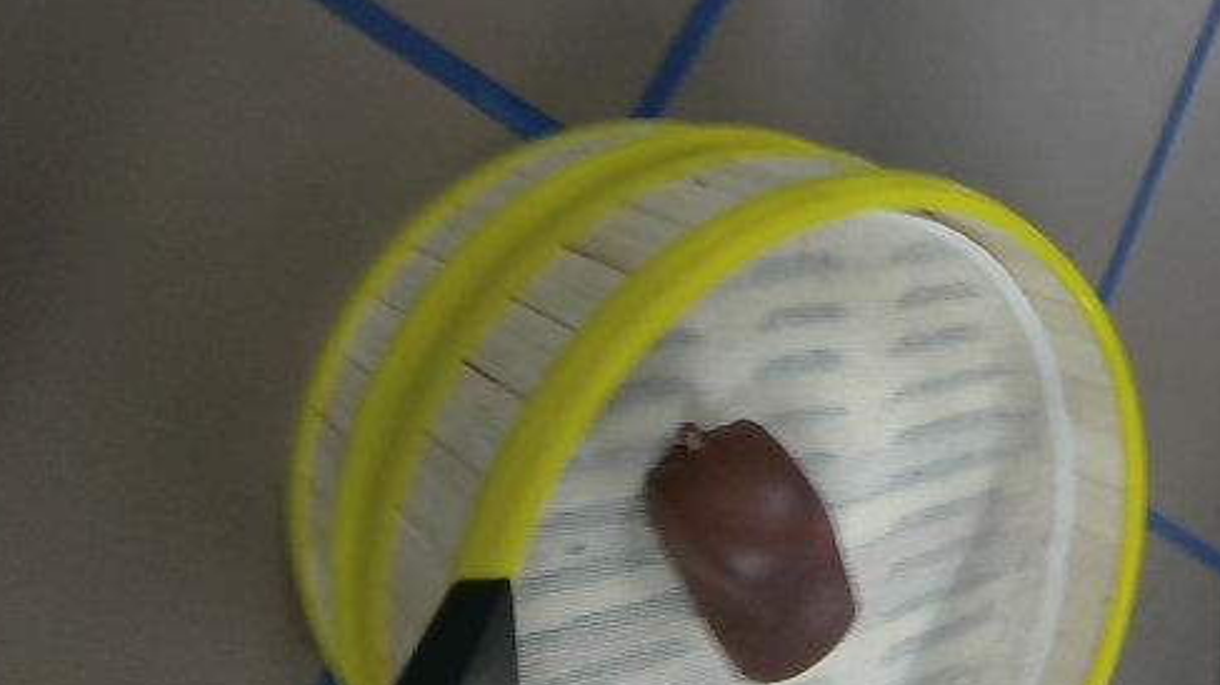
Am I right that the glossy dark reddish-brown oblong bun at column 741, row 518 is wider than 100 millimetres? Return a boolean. False
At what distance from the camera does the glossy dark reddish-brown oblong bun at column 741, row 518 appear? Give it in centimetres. It's 27.9 centimetres away.
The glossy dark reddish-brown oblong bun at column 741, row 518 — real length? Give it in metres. close to 0.069 metres
